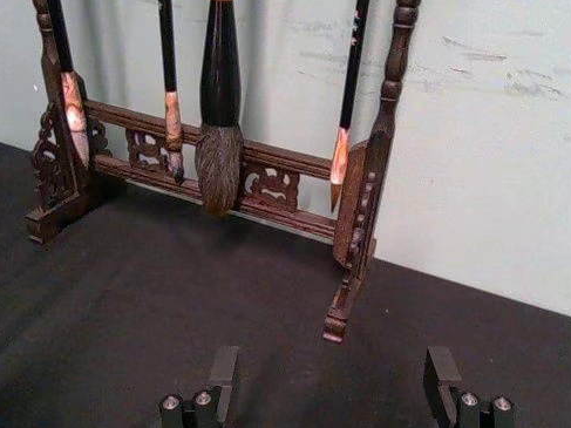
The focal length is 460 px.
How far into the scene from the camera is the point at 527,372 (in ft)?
0.969

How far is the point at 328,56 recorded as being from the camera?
1.053ft

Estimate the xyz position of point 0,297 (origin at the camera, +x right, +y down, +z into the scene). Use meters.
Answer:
(-0.199, 0.058, 0.332)

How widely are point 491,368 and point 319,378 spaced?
0.381 ft

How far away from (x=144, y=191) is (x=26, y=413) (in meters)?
0.232

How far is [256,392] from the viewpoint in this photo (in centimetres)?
27.7

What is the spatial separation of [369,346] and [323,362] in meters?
0.036

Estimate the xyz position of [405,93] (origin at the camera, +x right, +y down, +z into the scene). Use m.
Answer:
(0.082, -0.082, 0.310)

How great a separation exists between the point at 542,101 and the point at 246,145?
0.191 meters

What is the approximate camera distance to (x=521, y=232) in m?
0.323

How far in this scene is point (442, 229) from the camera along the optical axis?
0.348 metres

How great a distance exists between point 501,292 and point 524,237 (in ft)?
0.178

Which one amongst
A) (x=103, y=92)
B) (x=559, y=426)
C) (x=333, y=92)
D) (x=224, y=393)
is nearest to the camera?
(x=224, y=393)

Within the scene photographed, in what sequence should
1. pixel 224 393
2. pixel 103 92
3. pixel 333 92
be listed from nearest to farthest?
pixel 224 393, pixel 333 92, pixel 103 92

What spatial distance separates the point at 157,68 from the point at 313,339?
253mm

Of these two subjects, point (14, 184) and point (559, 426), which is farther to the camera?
point (14, 184)

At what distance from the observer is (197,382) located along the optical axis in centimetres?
28.1

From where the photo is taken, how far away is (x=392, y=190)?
0.350 meters

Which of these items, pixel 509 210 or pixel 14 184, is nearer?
pixel 509 210

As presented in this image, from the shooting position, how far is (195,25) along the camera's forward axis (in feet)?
1.163

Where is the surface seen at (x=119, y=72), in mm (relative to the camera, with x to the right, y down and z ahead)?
(-144, -123, 408)

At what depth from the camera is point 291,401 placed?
0.895 feet

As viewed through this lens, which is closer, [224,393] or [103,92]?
[224,393]
